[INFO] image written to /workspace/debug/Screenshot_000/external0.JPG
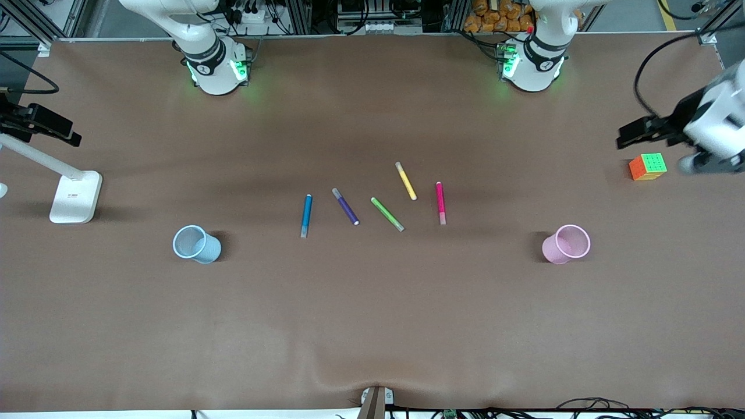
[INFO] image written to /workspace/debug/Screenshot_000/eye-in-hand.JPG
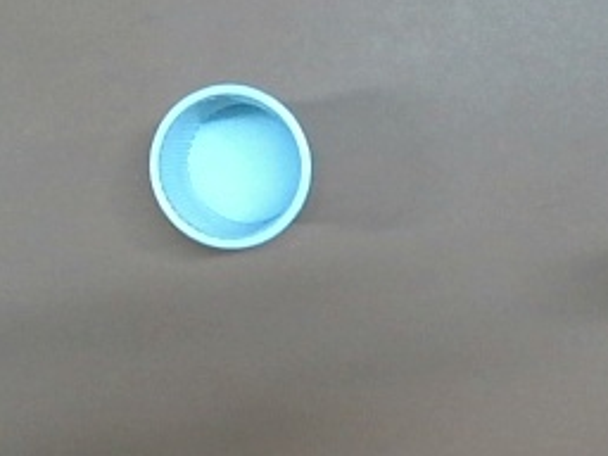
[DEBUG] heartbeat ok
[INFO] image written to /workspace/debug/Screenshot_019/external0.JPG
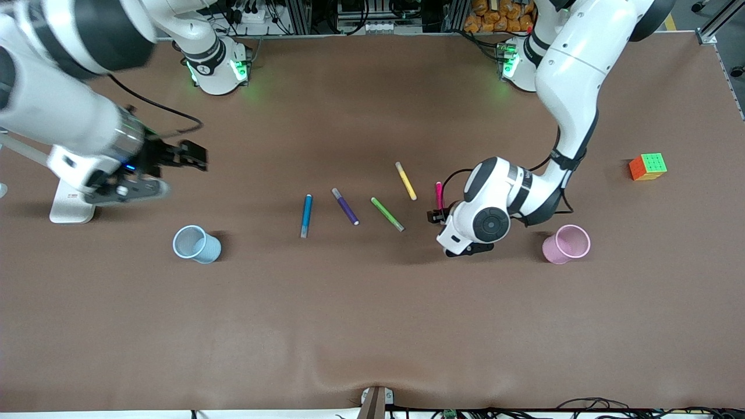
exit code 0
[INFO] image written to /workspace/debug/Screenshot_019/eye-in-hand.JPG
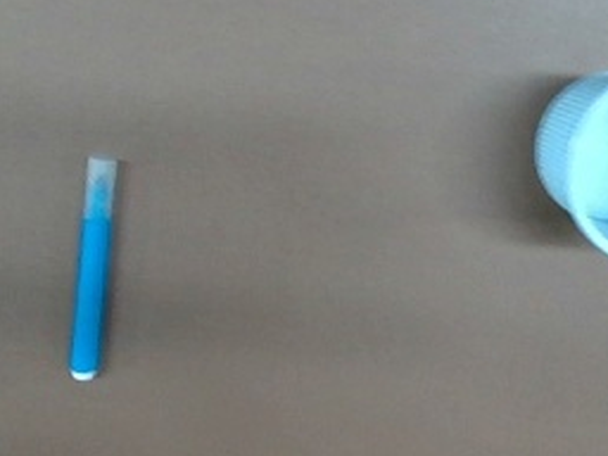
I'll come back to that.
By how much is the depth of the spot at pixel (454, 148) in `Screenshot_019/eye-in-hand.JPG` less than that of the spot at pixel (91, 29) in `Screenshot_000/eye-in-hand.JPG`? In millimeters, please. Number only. 108
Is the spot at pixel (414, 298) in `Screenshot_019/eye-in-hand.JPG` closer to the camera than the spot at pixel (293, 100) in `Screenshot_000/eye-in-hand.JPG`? yes
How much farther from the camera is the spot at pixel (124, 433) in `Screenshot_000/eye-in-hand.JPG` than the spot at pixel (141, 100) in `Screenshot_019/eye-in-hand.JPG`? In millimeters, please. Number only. 121
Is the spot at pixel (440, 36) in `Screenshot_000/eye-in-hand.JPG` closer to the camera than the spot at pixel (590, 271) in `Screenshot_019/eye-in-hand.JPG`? no
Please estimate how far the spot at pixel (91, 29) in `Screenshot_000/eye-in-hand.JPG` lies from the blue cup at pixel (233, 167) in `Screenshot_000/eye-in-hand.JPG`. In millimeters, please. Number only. 127
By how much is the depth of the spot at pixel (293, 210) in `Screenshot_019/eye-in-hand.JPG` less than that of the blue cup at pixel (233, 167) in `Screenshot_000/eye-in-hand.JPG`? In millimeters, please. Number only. 84
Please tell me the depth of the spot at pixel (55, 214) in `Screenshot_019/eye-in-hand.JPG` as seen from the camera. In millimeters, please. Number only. 537
